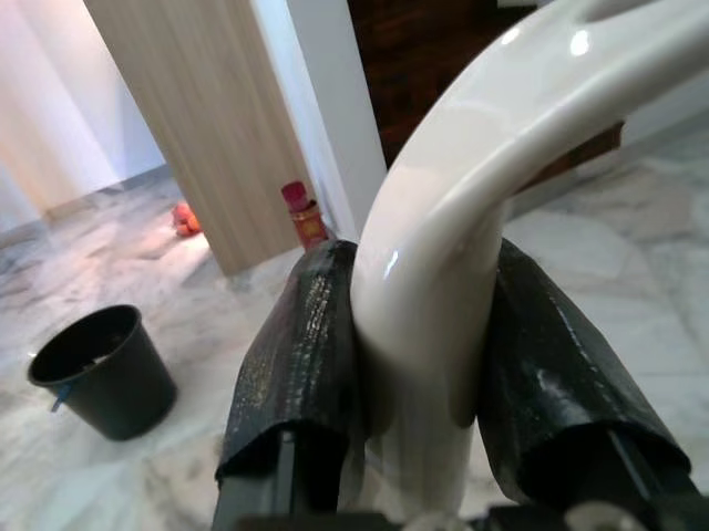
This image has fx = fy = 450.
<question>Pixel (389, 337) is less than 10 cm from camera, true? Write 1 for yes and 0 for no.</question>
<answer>1</answer>
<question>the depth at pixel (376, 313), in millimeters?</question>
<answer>~63 mm.</answer>
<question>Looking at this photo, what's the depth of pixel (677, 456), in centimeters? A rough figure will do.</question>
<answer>~9 cm.</answer>
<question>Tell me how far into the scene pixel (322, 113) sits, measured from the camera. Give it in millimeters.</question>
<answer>~1149 mm.</answer>
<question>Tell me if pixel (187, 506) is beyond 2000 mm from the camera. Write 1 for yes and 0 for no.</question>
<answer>0</answer>
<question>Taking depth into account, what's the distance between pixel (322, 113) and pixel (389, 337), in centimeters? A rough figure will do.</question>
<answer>~115 cm.</answer>
